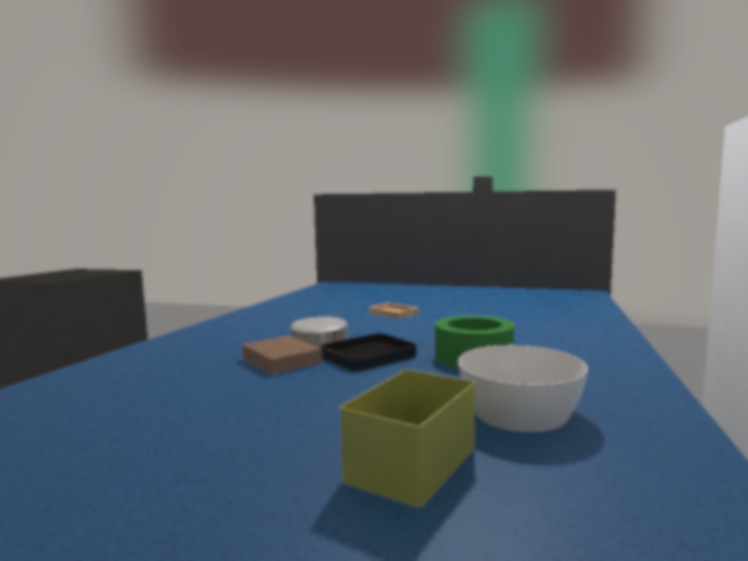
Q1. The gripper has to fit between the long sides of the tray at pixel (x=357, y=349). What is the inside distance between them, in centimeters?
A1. 9.1

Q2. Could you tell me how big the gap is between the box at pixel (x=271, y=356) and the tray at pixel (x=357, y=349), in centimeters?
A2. 1.2

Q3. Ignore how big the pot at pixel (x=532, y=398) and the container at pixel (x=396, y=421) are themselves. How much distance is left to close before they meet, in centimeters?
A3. 3.0

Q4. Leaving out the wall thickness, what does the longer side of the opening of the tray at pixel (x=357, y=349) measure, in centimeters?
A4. 10.5

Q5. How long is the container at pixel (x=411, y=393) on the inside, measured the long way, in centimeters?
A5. 9.8

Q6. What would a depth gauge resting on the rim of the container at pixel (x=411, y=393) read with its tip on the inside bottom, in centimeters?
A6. 5.8

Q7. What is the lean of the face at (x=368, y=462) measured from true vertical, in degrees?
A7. 0

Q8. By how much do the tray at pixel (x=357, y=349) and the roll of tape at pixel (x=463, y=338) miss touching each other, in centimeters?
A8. 2.6

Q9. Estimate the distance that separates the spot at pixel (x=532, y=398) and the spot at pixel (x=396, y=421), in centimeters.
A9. 15.0

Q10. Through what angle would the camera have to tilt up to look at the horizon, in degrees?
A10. 8

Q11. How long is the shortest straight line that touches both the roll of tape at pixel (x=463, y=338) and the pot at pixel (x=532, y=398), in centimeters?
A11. 7.0

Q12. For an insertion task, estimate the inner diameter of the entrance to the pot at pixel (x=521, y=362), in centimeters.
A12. 12.4

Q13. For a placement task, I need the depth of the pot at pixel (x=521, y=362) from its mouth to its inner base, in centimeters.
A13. 4.9

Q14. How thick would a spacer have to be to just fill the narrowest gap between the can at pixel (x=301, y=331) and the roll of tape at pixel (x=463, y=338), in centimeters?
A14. 14.2

